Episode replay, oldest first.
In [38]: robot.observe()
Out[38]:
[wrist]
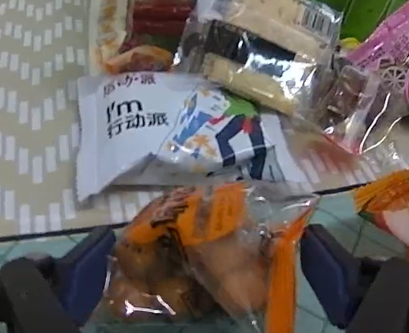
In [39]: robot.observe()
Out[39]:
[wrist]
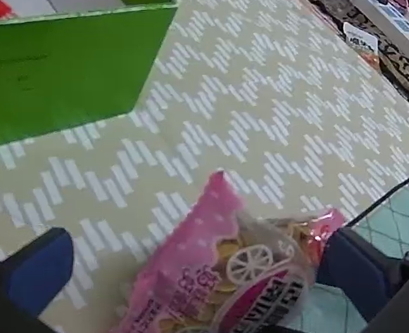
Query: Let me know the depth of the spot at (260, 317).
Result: 14.7 centimetres
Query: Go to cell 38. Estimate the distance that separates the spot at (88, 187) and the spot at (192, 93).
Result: 6.9 centimetres
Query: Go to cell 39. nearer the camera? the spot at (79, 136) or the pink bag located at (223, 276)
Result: The pink bag located at (223, 276)
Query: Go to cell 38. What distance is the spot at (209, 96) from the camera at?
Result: 22.6 centimetres
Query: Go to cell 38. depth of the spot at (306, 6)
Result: 23.6 centimetres
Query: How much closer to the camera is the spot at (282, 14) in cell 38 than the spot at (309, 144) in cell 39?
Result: 6.7 centimetres
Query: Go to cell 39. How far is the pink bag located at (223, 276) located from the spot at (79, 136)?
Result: 11.4 centimetres
